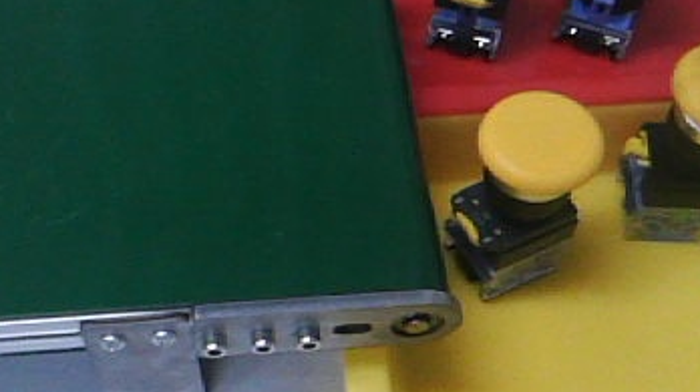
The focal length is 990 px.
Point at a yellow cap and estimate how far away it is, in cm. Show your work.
Position in the image: (536, 139)
Opposite edges: (493, 174), (588, 110)
Apparent size = √((588 - 493)² + (174 - 110)²) = 115 px
Physical size ≈ 3.7 cm
Depth = focal length · physical size / apparent size = 990 · 3.7 / 115 = 31.9 cm
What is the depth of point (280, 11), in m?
0.35
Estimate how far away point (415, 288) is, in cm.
29.0
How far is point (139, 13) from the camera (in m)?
0.35
